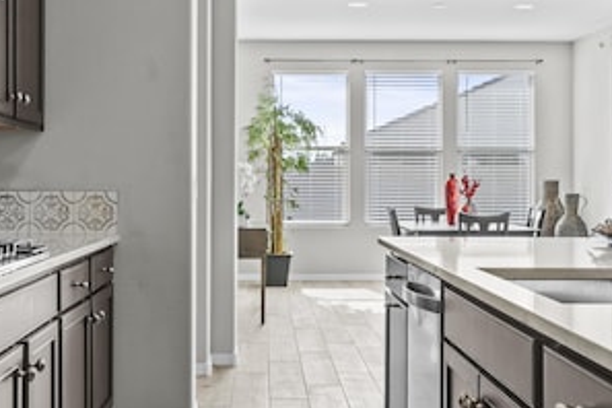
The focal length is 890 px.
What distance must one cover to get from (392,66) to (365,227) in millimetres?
1836

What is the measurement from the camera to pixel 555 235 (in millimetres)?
3705

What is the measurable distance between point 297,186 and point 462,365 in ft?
26.0

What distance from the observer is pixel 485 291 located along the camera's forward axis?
1.95m

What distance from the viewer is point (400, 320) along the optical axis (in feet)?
10.5

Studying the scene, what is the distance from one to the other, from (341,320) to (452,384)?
480cm

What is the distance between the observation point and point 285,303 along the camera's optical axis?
8.17m

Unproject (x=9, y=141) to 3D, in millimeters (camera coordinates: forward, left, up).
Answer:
(3933, 1321, 279)

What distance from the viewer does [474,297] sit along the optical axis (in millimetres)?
2124

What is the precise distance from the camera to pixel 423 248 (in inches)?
124

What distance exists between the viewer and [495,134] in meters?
10.2

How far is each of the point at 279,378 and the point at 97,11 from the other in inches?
89.7

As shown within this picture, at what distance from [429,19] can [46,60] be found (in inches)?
214

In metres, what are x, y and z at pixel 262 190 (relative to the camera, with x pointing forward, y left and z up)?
(10.15, 0.50, 0.15)

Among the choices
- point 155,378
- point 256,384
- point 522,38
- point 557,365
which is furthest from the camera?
point 522,38

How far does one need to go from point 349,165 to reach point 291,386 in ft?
18.2

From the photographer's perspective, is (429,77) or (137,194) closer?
(137,194)

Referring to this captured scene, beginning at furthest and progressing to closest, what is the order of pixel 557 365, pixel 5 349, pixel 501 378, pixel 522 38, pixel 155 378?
1. pixel 522 38
2. pixel 155 378
3. pixel 5 349
4. pixel 501 378
5. pixel 557 365

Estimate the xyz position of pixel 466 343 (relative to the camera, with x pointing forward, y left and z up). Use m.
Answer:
(2.19, -0.39, -0.34)

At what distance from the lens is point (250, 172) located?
9741 millimetres

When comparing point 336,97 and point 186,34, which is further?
point 336,97

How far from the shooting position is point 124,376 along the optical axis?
3952 mm

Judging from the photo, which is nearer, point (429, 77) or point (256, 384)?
point (256, 384)
